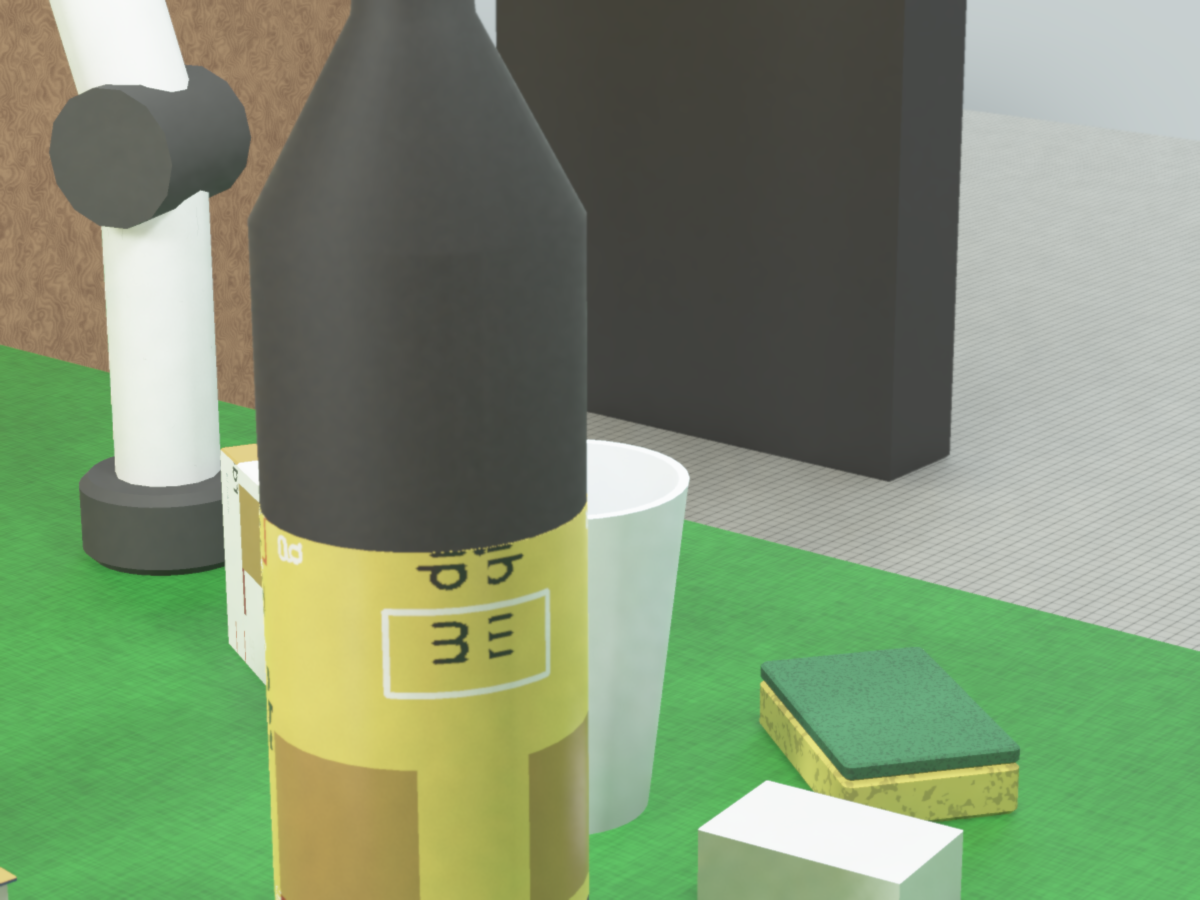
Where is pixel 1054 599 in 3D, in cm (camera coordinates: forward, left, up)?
(308.5, -50.9, -16.7)

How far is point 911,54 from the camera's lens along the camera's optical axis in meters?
3.34

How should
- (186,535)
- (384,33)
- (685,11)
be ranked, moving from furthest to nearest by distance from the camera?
(685,11) → (186,535) → (384,33)

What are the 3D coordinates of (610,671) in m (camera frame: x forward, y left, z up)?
(0.878, -0.003, -0.071)

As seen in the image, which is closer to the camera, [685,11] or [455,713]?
[455,713]

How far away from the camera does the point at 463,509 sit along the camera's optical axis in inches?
27.43

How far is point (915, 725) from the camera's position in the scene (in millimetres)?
923

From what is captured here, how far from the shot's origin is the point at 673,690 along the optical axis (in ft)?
3.34

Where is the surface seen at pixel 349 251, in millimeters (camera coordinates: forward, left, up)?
(678, 62, 49)

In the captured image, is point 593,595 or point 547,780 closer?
point 547,780

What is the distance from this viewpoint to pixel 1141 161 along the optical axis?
17.830 feet

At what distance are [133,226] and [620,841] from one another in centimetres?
35.3

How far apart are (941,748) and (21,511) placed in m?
0.49

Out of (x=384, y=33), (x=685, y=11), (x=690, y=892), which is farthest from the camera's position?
(x=685, y=11)

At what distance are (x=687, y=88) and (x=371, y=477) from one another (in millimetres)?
2894

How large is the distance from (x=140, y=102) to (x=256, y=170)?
3.618 feet

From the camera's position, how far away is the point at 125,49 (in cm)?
108.9

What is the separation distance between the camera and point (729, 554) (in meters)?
1.16

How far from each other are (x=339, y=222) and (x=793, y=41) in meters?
2.79

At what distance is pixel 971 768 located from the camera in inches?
35.63

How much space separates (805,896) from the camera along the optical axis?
0.83m

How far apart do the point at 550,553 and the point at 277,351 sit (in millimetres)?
88

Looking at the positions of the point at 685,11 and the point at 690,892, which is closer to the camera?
the point at 690,892
